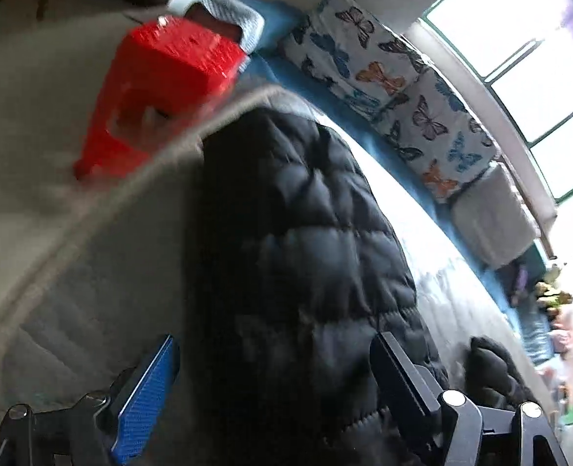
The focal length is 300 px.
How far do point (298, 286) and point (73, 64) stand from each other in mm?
1778

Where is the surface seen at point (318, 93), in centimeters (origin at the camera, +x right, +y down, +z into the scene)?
(17.6, -74.2, 148.1)

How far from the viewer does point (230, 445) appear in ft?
0.439

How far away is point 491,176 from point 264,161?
1.947m

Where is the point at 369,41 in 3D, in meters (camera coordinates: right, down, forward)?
(0.461, -1.050, 1.362)

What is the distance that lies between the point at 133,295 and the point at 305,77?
1.630 meters

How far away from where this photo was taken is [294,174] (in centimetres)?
18.6

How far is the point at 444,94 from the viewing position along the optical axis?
1430 millimetres

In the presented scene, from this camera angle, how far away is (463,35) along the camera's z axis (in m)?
1.843

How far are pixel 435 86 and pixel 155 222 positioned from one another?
69.58 inches

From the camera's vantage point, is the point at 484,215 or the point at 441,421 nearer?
the point at 441,421

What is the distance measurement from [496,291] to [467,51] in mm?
1988

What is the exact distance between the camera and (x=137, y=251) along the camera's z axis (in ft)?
0.547

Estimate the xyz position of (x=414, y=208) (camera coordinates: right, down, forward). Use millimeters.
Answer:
(187, -37, 413)

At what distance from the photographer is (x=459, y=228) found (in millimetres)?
1732

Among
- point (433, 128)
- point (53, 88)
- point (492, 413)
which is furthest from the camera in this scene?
point (433, 128)

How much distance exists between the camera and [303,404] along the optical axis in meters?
0.114

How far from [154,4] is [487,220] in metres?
3.071

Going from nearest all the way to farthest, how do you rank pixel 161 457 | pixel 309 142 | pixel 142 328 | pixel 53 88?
pixel 161 457
pixel 142 328
pixel 309 142
pixel 53 88

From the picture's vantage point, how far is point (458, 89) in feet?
6.560

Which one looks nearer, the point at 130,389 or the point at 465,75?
the point at 130,389

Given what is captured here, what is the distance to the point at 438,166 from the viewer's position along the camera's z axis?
163.0 cm

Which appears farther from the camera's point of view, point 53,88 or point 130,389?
point 53,88
